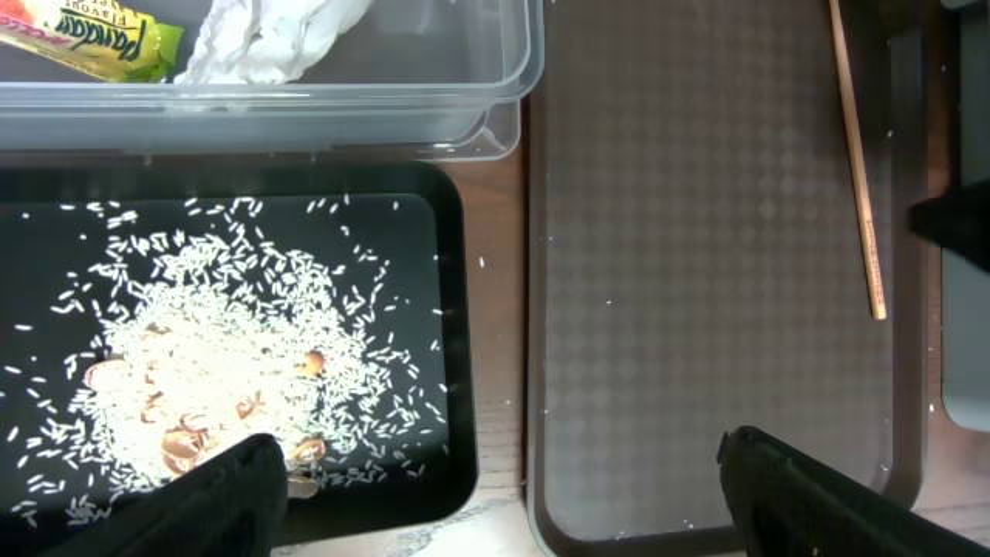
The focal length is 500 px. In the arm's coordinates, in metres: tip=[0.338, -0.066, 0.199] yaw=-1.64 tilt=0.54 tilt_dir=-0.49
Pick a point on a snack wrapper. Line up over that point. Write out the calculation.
Snack wrapper: at (95, 36)
Going straight down, the gripper lands at: (414, 348)
Error right in the picture ≈ -0.158 m
Error up in the picture ≈ 0.156 m
Picture right, in the arm's axes = (cos(yaw), sin(yaw)) = (cos(-1.64), sin(-1.64)) = (-0.069, -0.998)
Picture up, in the arm's axes = (-sin(yaw), cos(yaw)) = (0.998, -0.069)
Move = error right · picture right + error up · picture up = -0.158 · (-0.069, -0.998) + 0.156 · (0.998, -0.069) = (0.167, 0.147) m
New position = tip + move = (0.338, -0.066) + (0.167, 0.147) = (0.505, 0.081) m
Length of the move = √(0.167² + 0.147²) = 0.222 m
Lined up before moving (within 0.02 m)? 0.222 ≥ 0.02, so no
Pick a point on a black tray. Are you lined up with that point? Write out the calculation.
Black tray: at (413, 234)
Going straight down, the gripper lands at: (414, 348)
Error right in the picture ≈ -0.001 m
Error up in the picture ≈ 0.067 m
Picture right, in the arm's axes = (cos(yaw), sin(yaw)) = (cos(-1.64), sin(-1.64)) = (-0.069, -0.998)
Picture up, in the arm's axes = (-sin(yaw), cos(yaw)) = (0.998, -0.069)
Move = error right · picture right + error up · picture up = -0.001 · (-0.069, -0.998) + 0.067 · (0.998, -0.069) = (0.067, -0.004) m
New position = tip + move = (0.338, -0.066) + (0.067, -0.004) = (0.405, -0.070) m
Length of the move = √(0.067² + (-0.004)²) = 0.067 m
Lined up (within 0.02 m)? 0.067 ≥ 0.02, so no
